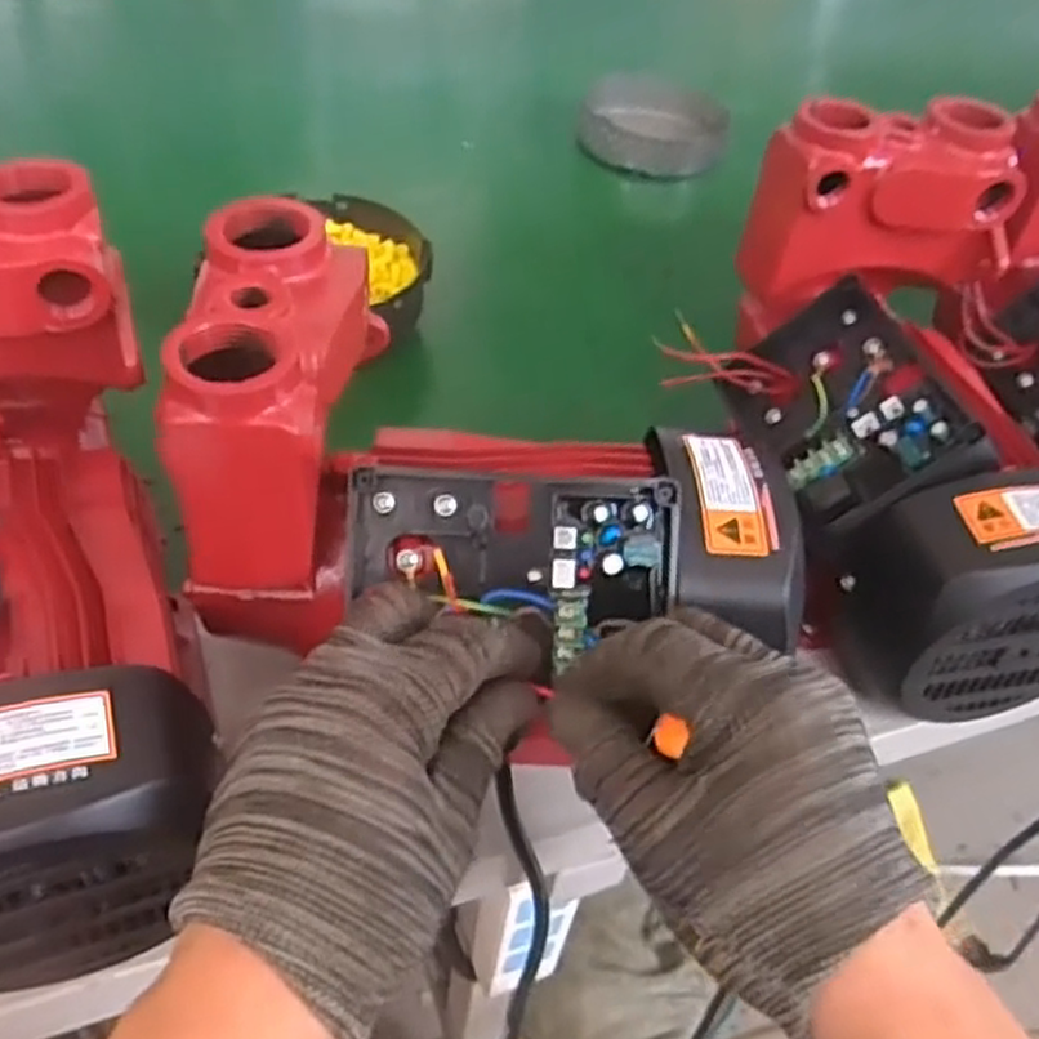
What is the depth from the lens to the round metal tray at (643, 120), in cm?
89.4
